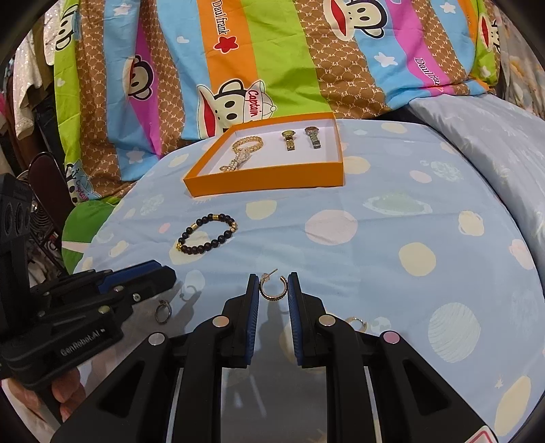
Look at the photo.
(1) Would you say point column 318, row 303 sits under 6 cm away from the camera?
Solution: no
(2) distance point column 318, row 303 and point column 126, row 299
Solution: 11.2 cm
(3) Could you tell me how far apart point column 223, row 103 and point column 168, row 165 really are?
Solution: 21.4 cm
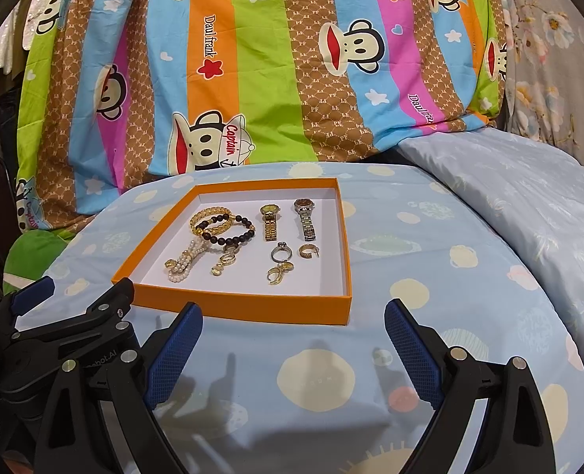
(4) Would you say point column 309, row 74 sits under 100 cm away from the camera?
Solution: yes
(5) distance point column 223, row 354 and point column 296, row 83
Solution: 59.7 cm
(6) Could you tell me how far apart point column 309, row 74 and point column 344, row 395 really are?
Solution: 65.3 cm
